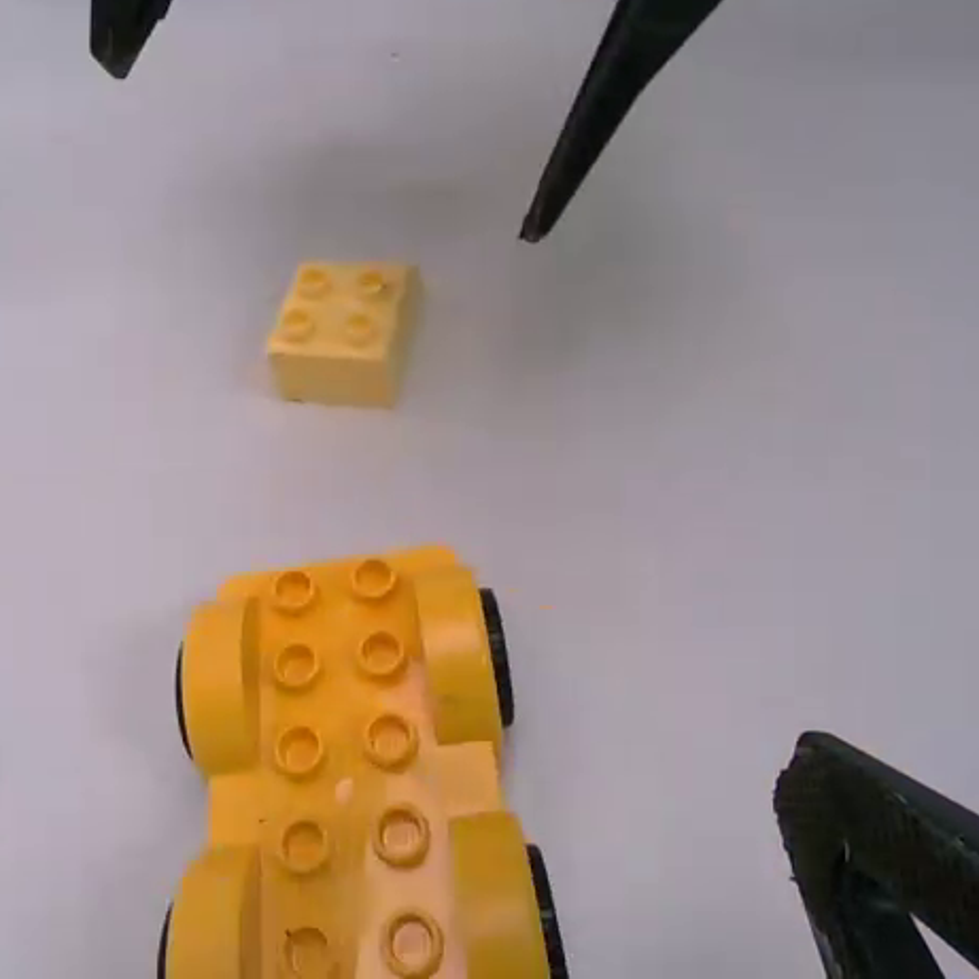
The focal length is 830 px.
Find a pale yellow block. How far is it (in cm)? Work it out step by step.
Location: (345, 321)
Endpoints: (335, 404), (350, 263)
Size in the image = sqrt((350 - 335)^2 + (404 - 263)^2) = 142 px
Physical size: about 3.9 cm
Distance = focal length * physical size / size in the image = 830 * 3.9 / 142 = 22.8 cm
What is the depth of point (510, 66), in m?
0.317
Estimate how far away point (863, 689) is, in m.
0.161
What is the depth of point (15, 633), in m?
0.194
